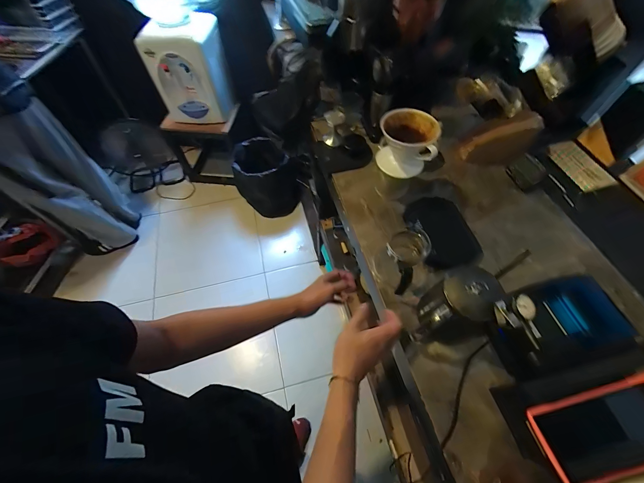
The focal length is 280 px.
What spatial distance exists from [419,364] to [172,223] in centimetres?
165.1

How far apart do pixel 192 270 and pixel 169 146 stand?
795 millimetres

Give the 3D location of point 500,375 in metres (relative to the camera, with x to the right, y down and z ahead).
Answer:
(0.307, 0.231, 0.478)

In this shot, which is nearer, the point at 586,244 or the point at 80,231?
the point at 586,244

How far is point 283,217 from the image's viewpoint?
1.706 m

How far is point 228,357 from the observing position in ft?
3.995

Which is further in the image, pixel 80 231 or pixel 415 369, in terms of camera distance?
pixel 80 231

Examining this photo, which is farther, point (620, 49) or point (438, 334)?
point (620, 49)

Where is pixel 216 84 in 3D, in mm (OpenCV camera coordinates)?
(-519, -777, 1372)

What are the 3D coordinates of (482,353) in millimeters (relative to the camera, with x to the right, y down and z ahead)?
(285, 198, 492)

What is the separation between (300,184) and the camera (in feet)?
5.903

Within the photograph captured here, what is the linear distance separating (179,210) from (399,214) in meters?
1.516

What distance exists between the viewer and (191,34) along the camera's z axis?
129.8 cm

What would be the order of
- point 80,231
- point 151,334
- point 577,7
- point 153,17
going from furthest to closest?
point 80,231 → point 153,17 → point 577,7 → point 151,334

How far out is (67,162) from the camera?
1.225 m

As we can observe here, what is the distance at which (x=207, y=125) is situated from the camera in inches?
59.41

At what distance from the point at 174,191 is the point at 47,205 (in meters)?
0.612

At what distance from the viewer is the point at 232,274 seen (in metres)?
1.656

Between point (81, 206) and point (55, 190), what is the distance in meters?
0.150

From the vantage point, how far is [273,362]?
48.89 inches

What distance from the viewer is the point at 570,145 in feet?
2.221

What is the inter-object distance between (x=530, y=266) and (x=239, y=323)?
59.8 cm

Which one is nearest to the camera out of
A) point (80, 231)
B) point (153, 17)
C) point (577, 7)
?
point (577, 7)
